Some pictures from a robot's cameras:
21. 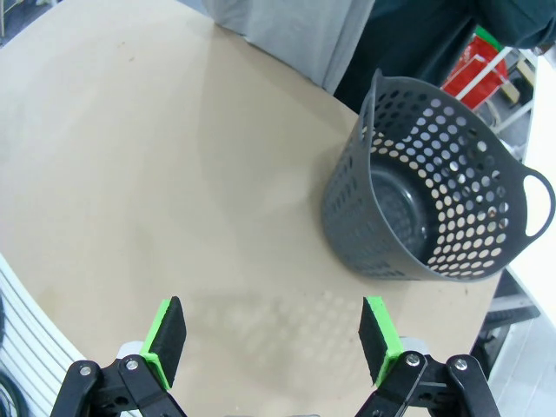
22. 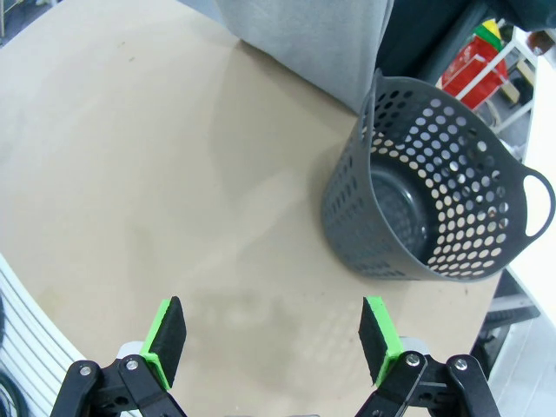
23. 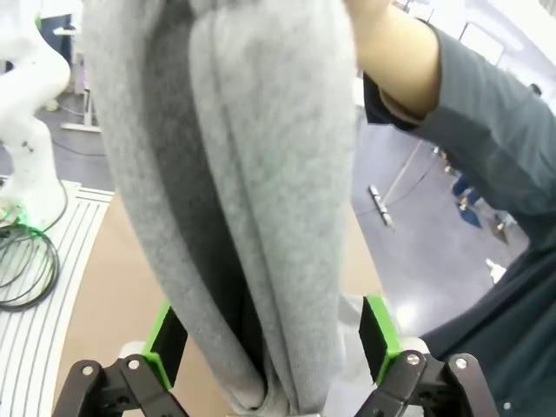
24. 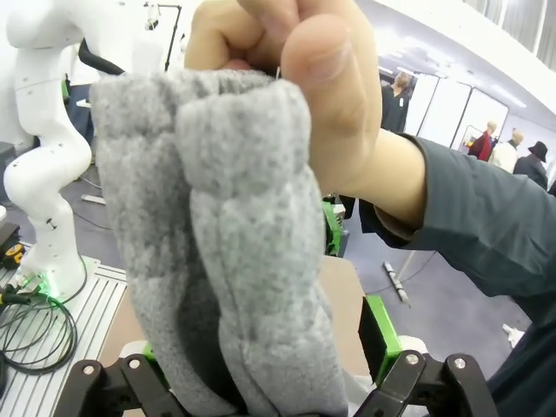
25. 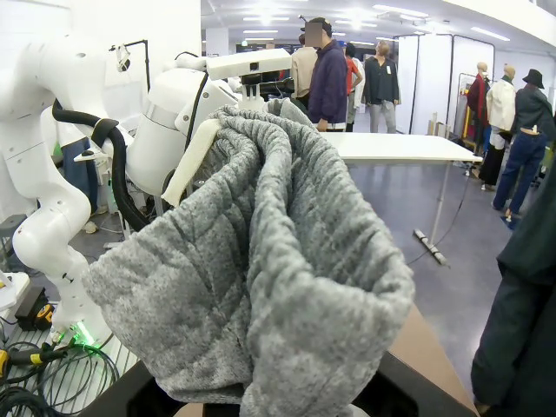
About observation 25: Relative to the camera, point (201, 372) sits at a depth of 78 millimeters.
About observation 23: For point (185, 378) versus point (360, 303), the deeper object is point (360, 303).
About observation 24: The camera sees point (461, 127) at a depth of 4360 millimeters.
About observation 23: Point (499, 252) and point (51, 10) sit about 4527 millimeters from each other.
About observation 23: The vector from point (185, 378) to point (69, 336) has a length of 188 millimeters.
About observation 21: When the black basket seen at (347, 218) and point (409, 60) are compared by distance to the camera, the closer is the black basket seen at (347, 218).
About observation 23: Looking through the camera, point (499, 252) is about 2684 millimeters away.
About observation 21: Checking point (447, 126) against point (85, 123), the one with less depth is point (447, 126).
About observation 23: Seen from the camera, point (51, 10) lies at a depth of 1512 millimeters.
